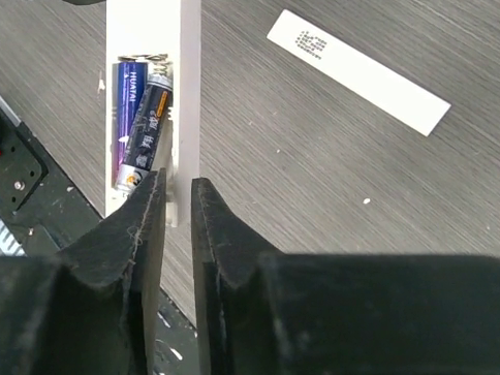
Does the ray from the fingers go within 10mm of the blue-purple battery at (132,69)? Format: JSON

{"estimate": false}

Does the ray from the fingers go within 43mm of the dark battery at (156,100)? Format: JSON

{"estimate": true}

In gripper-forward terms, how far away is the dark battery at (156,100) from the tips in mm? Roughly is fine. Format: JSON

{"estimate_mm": 23}

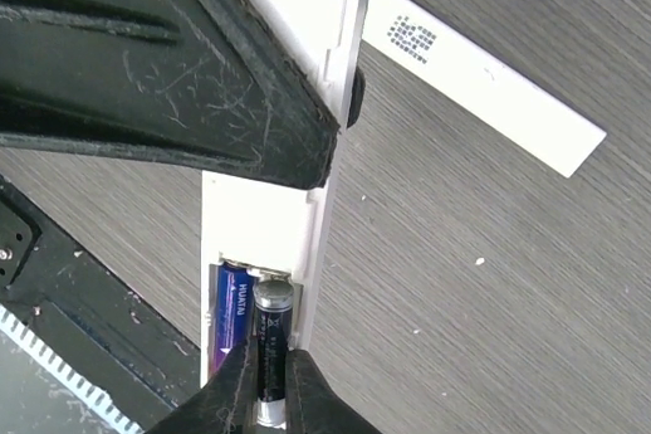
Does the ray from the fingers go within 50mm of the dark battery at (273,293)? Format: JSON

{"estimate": true}

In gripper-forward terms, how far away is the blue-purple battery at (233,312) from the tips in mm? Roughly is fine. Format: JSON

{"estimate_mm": 5}

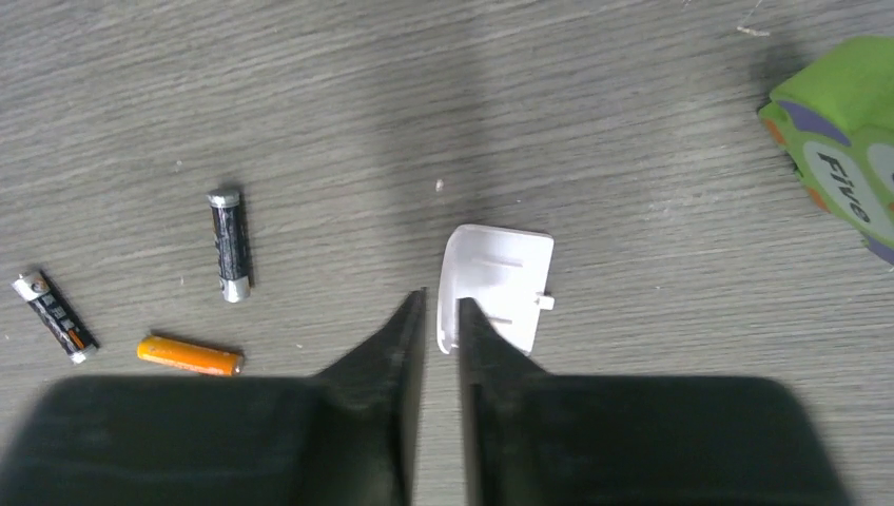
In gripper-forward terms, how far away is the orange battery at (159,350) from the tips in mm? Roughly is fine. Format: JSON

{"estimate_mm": 7}

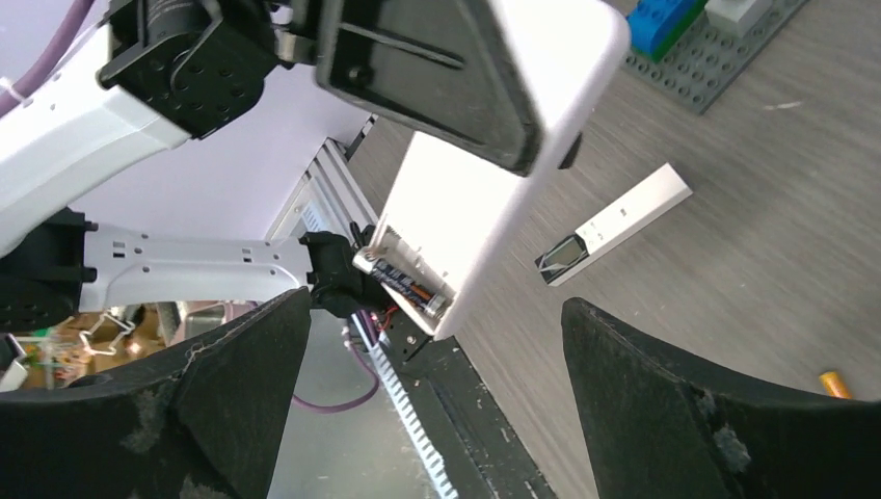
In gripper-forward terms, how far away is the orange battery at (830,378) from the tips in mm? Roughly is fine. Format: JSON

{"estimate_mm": 46}

